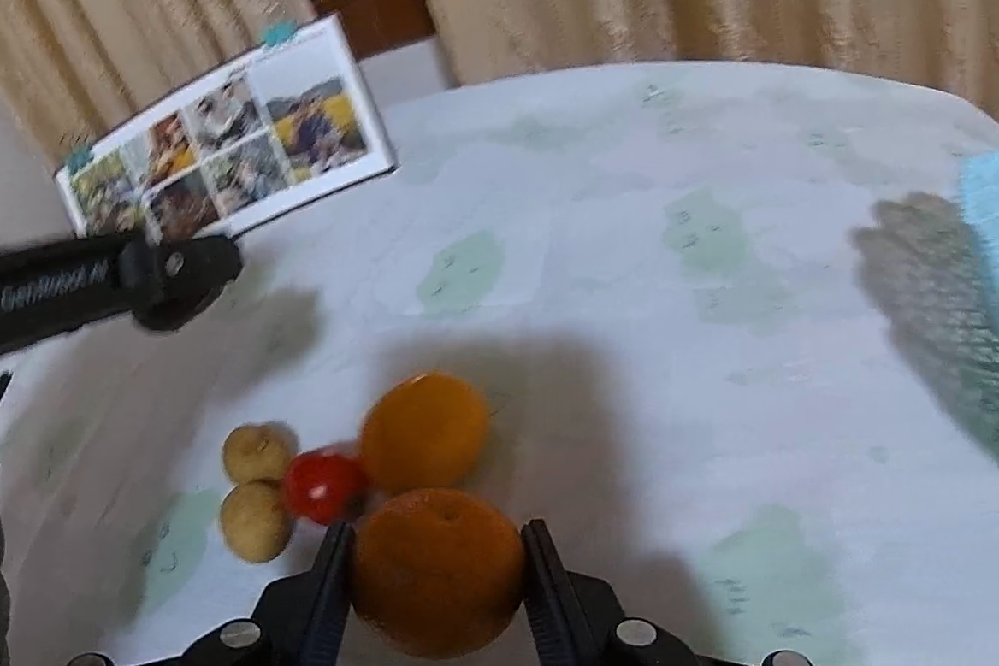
How far does the red tomato at (322, 486) lie from the point of view of this shot? -> Roughly 16.3 cm.
How wide is the orange fruit at (436, 555), so I know how far to open the claw? -> Roughly 3.4 cm.
Say how far the red tomato at (322, 486) is from the orange fruit at (436, 555). -> Roughly 7.4 cm.
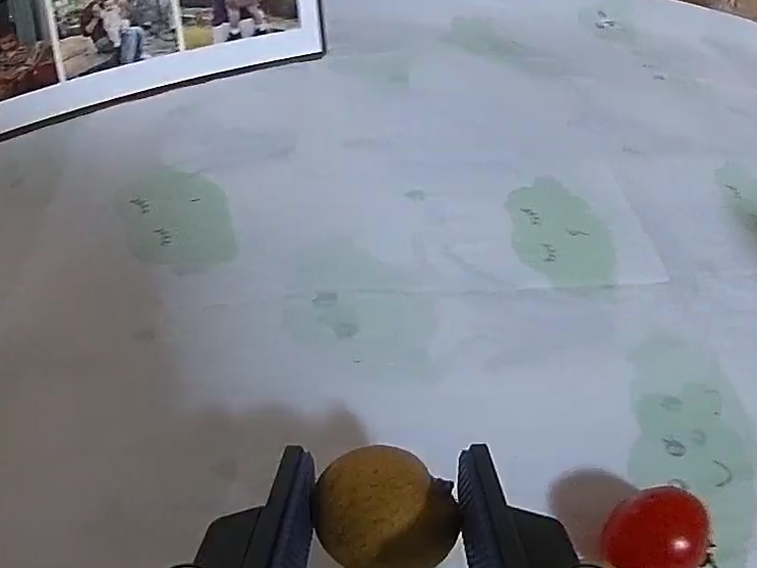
How far does the red fruit at (656, 534) lie from the point of view of this shot? -> Roughly 13.8 cm.
How wide is the brownish-yellow fruit at (383, 516), so I know how far to open the claw? -> Roughly 2.7 cm.
Say how far the brownish-yellow fruit at (383, 516) is from the red fruit at (656, 534). -> Roughly 7.7 cm.
